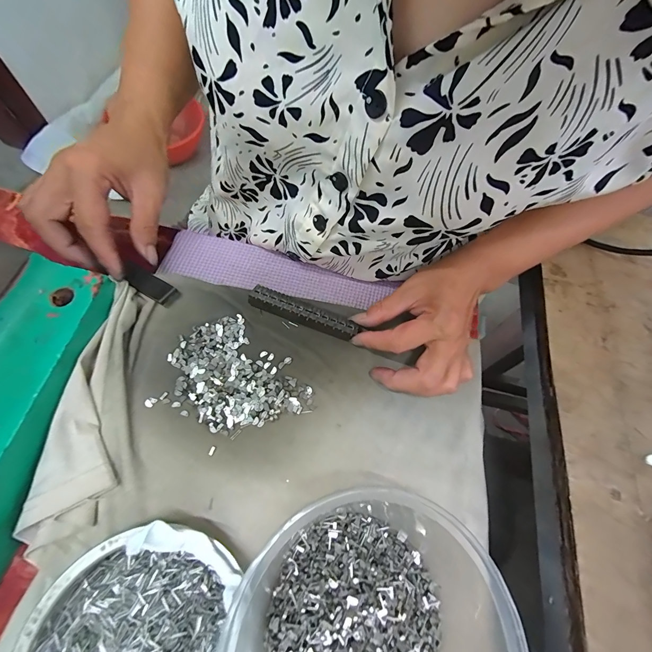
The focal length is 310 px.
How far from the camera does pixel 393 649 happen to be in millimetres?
177

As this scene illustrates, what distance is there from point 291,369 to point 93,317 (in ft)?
0.492

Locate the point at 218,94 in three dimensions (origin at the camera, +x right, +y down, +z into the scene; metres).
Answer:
(-0.068, -0.147, 0.198)

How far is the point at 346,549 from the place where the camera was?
20.6 cm

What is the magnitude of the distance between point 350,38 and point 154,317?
23.3cm

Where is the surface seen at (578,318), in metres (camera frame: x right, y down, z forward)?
(0.227, -0.006, 0.280)

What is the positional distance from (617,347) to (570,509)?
149mm

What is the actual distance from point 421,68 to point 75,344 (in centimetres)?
26.5

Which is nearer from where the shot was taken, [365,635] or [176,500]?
[365,635]

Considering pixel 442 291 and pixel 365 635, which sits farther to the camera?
pixel 442 291

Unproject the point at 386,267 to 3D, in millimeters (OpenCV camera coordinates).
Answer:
(55, -54, 285)

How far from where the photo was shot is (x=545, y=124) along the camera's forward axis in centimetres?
14.7

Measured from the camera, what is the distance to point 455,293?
0.239 meters

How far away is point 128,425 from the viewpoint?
0.221 metres

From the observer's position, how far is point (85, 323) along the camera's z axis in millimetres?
219

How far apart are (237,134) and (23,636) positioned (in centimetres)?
31.5

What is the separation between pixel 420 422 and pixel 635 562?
158mm

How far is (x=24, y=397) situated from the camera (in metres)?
0.192

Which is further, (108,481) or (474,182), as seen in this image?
(108,481)

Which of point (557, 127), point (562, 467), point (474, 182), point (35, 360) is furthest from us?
point (562, 467)

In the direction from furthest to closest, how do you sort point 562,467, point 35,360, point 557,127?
point 562,467 > point 35,360 > point 557,127

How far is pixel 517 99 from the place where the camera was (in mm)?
142

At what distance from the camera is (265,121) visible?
0.641 feet
